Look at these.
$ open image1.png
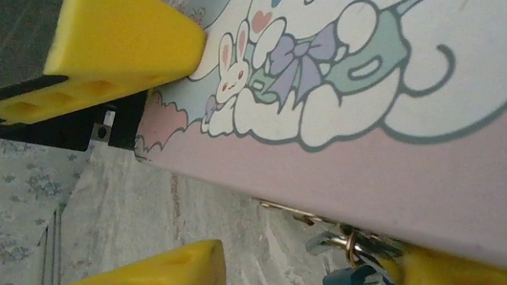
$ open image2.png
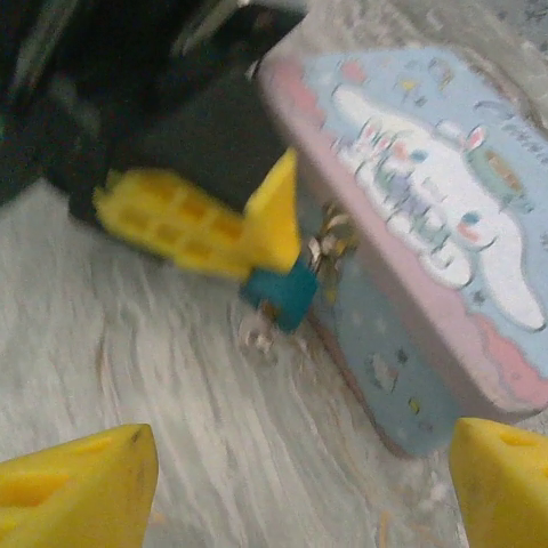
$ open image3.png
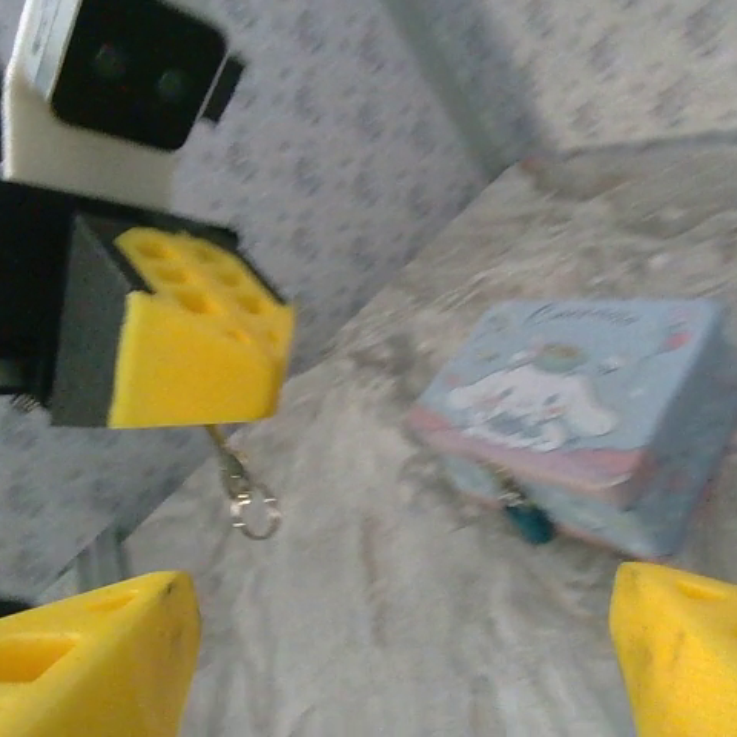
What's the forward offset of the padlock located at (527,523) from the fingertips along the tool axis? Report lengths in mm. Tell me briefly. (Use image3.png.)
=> About 218 millimetres along the axis.
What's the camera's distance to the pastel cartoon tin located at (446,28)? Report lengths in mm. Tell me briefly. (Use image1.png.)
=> 42 millimetres or so.
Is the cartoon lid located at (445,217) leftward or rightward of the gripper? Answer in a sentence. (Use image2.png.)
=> That's right.
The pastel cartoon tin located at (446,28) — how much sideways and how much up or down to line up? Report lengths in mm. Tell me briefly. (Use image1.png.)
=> Just 15 millimetres to the right and 63 millimetres up.
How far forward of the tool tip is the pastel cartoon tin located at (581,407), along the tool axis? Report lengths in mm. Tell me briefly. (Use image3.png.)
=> 216 millimetres more.
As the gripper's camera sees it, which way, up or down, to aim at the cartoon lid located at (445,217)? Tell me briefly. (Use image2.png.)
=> Up.
